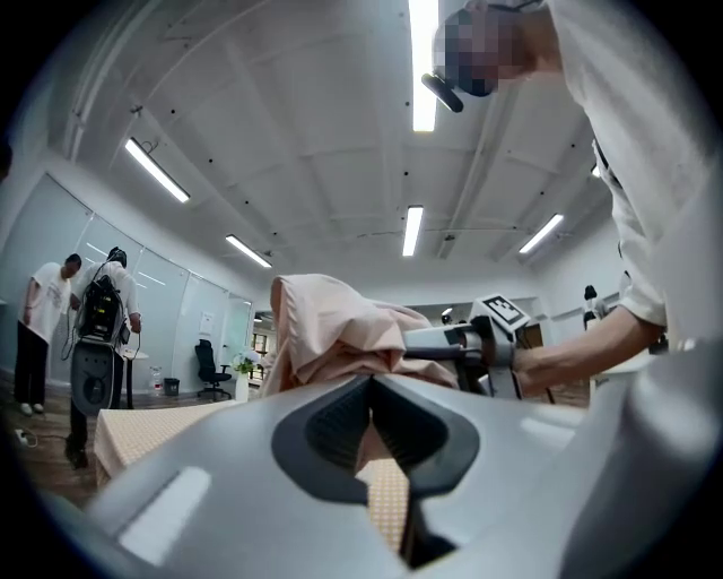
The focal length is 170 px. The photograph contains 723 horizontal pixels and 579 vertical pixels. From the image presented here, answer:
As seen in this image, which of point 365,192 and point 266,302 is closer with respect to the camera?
point 365,192

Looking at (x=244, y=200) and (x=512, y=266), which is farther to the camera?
(x=512, y=266)

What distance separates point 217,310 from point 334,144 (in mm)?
3917

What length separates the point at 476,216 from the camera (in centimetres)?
289.8

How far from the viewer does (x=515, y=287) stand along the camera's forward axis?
12.042ft

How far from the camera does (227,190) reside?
228.3 centimetres

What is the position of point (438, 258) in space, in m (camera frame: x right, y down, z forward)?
(1.898, -0.798, 4.169)

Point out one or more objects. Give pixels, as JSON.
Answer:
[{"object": "cloth", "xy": [329, 321]}]

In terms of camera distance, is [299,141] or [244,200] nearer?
[299,141]

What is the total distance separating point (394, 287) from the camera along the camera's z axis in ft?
13.300

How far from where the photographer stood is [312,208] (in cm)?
302.8

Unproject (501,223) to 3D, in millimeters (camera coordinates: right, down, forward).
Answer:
(2885, -1405, 2939)

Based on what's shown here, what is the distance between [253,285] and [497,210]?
6.057 m

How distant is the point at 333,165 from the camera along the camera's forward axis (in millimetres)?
2248

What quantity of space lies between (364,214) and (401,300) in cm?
208.1

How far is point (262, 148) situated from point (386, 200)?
2.147 meters

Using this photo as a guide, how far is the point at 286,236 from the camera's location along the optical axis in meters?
3.768

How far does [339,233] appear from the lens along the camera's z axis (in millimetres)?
3736
